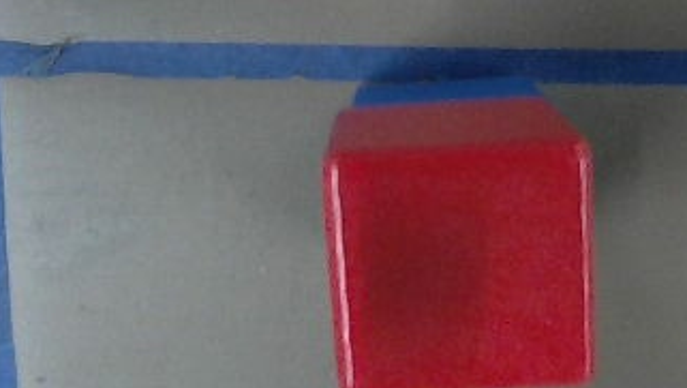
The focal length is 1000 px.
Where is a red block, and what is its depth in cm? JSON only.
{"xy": [456, 198], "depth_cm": 18.7}
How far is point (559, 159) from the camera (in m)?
0.186
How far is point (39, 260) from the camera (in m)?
0.281
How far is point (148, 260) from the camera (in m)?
0.282
